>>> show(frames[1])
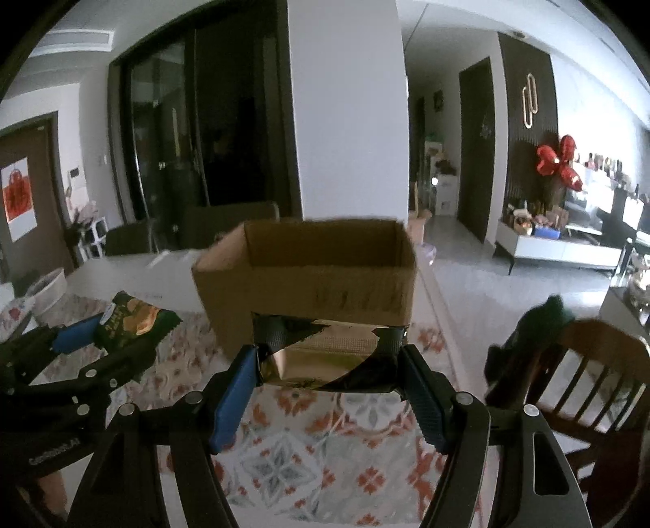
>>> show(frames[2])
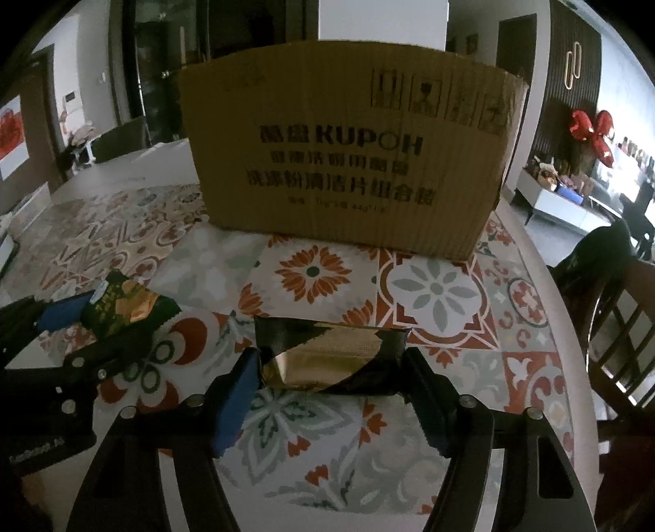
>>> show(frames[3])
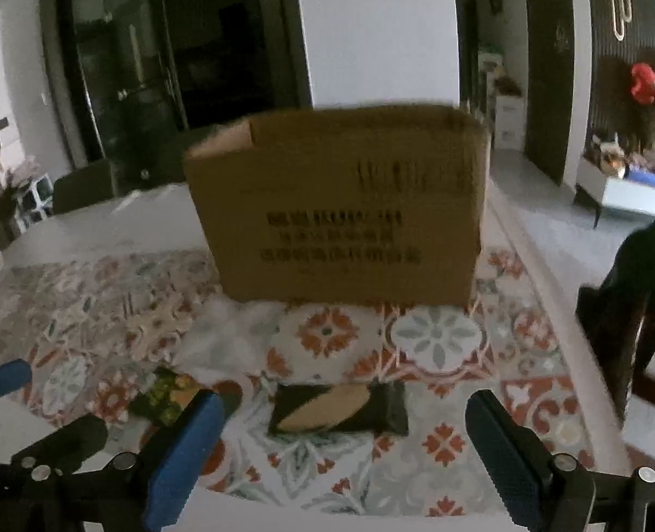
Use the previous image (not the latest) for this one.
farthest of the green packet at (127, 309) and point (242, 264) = point (242, 264)
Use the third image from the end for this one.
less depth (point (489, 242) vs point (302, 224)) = point (302, 224)
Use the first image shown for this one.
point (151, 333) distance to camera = 0.116m
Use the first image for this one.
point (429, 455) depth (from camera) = 0.189m
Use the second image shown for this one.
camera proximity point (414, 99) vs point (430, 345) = point (414, 99)
